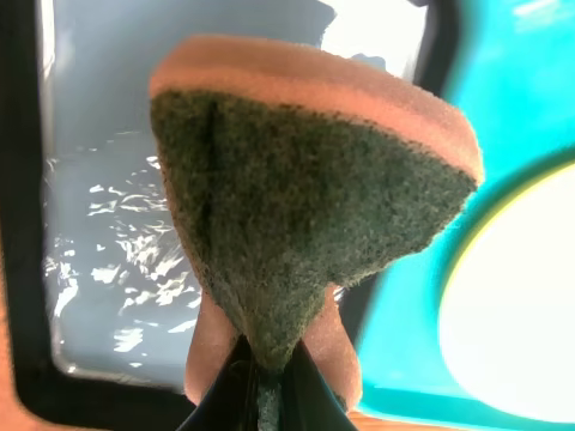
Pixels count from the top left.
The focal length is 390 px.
- Any teal tray in view?
- yes
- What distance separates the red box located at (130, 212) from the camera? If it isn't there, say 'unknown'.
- unknown
- Give me the range from the camera to the blue-grey tray located at (100, 216). If it isn't there, say 'unknown'.
- I'd estimate 8.3 in.
- How far does the orange-and-green sponge located at (302, 190) lie from the point of view of this shot? If it isn't there, say 'unknown'.
- Close to 3.3 in.
